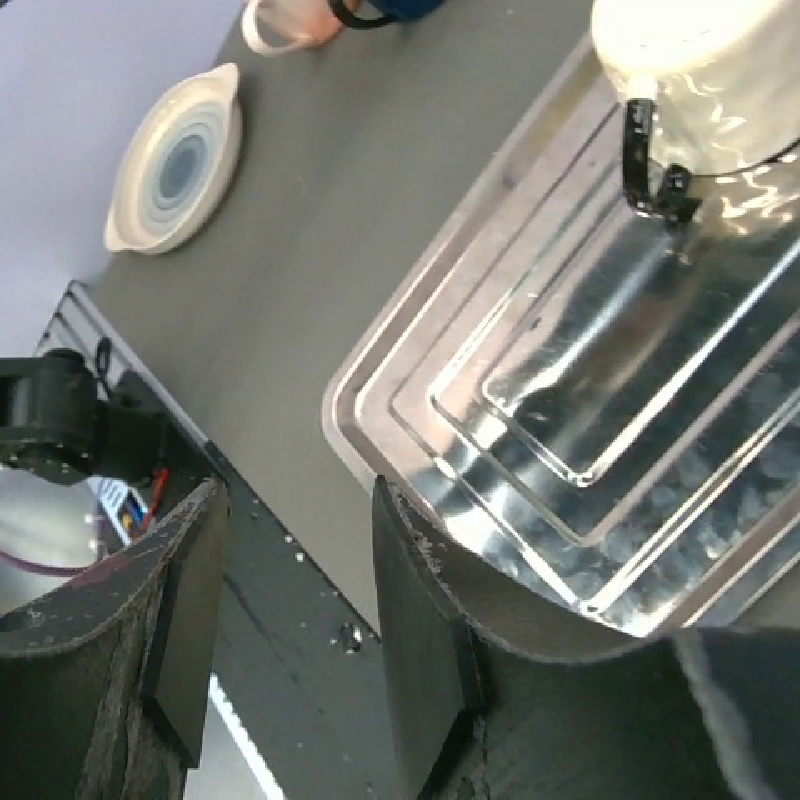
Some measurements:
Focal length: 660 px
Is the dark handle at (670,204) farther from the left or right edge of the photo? left
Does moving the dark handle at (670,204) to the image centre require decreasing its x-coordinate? yes
